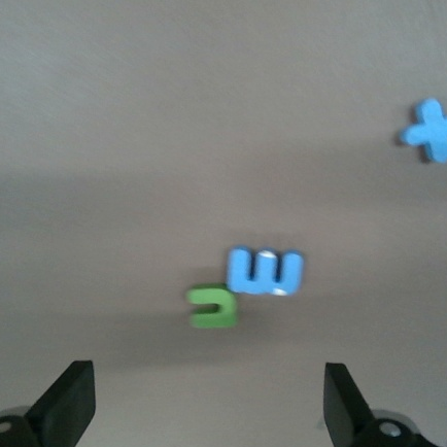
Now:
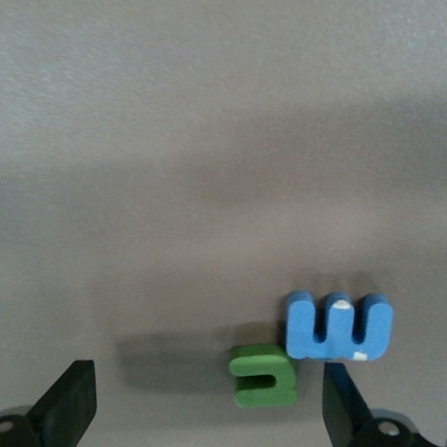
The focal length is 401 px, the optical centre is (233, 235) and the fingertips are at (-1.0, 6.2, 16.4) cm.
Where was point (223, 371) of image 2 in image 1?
[183, 302]
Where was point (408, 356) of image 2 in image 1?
[312, 294]
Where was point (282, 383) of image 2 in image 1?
[225, 310]
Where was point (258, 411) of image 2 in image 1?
[208, 331]
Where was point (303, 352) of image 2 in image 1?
[240, 288]
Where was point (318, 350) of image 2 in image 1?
[251, 286]
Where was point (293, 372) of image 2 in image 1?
[233, 302]
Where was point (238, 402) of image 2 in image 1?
[193, 323]
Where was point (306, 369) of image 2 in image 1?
[241, 299]
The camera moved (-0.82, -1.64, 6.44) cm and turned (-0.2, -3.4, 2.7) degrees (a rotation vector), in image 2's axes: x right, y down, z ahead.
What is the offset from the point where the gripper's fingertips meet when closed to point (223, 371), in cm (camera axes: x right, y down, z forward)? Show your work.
In image 1: (183, 302)
Lens distortion: small
Corrected for the turn = (183, 302) rotated by (0.2, 3.4, -2.7) degrees = (210, 302)
Shift in y = 302 - 371 = -69 px
Pixels from centre = 302 - 235 = 67 px
Depth = (focal length * move down - pixels from centre * move ahead) / shift = (401 * (-1.64) - 67 * 6.44) / (-69) = (-657.64 - 431.48) / (-69) = -1089.12 / (-69) = 15.8 cm
Right of the camera = (x - centre x) * depth / focal length = (223 - 233) * 15.8 / 401 = -0.4 cm
Down from the camera = (y - centre y) * depth / focal length = (371 - 235) * 15.8 / 401 = 5.4 cm
Offset = (right, down, depth) - fingertips = (-0.4, 5.4, 15.8) - (-1.0, 6.2, 16.4) = (0.6, -0.8, -0.6) cm
Between the fingers? yes
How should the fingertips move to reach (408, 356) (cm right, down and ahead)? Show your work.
In image 1: (312, 294)
Lens distortion: small
Corrected for the turn = (312, 294) rotated by (0.2, 3.4, -2.7) degrees = (340, 289)
Shift in x = 340 - 408 = -68 px
Pixels from centre = 340 - 233 = 107 px
Depth = (focal length * move right - pixels from centre * move ahead) / shift = (401 * (-0.82) - 107 * 6.44) / (-68) = (-328.82 - 689.08) / (-68) = -1017.9 / (-68) = 15.0 cm
Right of the camera = (x - centre x) * depth / focal length = (408 - 233) * 15.0 / 401 = 6.5 cm
Down from the camera = (y - centre y) * depth / focal length = (356 - 235) * 15.0 / 401 = 4.5 cm
Offset = (right, down, depth) - fingertips = (6.5, 4.5, 15.0) - (-1.0, 6.2, 16.4) = (7.5, -1.7, -1.4) cm
Between the fingers? no
